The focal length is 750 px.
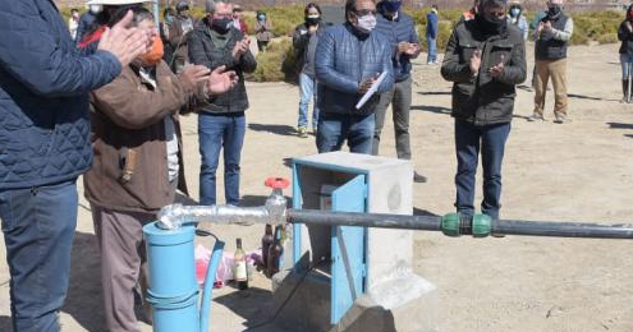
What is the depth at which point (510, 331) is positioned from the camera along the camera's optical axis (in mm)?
4536

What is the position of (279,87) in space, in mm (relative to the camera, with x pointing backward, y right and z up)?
(-16529, -810, 1733)

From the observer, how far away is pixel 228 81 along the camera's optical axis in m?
4.12

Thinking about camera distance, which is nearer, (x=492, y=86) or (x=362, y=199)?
(x=362, y=199)

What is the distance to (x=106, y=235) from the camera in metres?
4.32

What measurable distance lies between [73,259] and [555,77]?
8.18m

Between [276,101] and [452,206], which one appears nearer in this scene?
[452,206]

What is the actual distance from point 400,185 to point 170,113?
52.0 inches

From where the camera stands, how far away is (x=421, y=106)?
13.7m

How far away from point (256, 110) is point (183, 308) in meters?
10.3

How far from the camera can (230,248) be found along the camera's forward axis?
6009 mm

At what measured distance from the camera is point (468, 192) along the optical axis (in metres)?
6.08

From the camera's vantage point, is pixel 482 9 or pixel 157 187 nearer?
pixel 157 187

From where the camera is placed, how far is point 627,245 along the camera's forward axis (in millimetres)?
5985

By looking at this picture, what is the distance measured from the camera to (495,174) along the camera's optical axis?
5912 millimetres

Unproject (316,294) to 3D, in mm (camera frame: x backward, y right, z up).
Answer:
(-4308, 2, -733)

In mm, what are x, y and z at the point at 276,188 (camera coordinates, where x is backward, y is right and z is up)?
(-4289, -223, -127)

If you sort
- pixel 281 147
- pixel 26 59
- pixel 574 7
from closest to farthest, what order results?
pixel 26 59
pixel 281 147
pixel 574 7

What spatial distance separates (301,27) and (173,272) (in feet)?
27.9

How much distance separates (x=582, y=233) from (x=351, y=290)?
1410 millimetres

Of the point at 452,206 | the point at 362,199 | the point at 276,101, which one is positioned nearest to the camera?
the point at 362,199

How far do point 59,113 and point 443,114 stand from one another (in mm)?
10238

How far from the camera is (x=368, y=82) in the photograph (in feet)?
19.5
